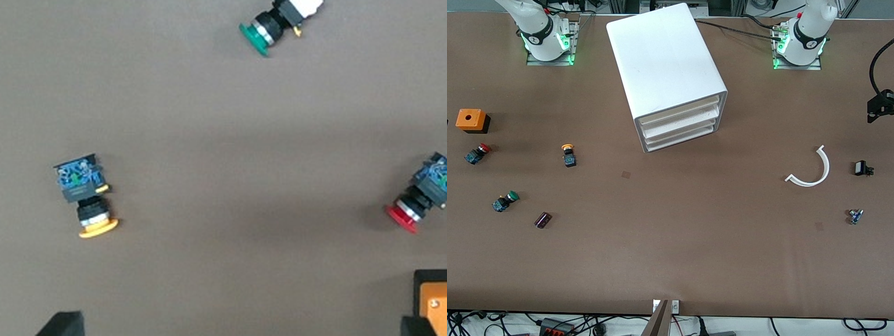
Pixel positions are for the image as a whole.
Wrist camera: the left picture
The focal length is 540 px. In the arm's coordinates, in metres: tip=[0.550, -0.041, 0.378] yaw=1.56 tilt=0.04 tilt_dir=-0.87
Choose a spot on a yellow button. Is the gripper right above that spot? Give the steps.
Yellow button: pixel (87, 199)
Going straight down, the gripper lands at: (280, 136)
Error right in the image ≈ -0.191 m
Error up in the image ≈ -0.058 m
Image right, in the arm's axes = (cos(yaw), sin(yaw)) = (cos(1.56), sin(1.56)) = (0.011, 1.000)
Image up, in the arm's axes = (-sin(yaw), cos(yaw)) = (-1.000, 0.011)
Move = error right × image right + error up × image up = -0.191 × (0.011, 1.000) + (-0.058) × (-1.000, 0.011) = (0.056, -0.192) m
Target = tip + move = (0.550, -0.041) + (0.056, -0.192) = (0.606, -0.233) m
Length of the move = √(0.056² + (-0.192)²) = 0.200 m
Lined up (within 0.02 m)? 0.200 ≥ 0.02, so no
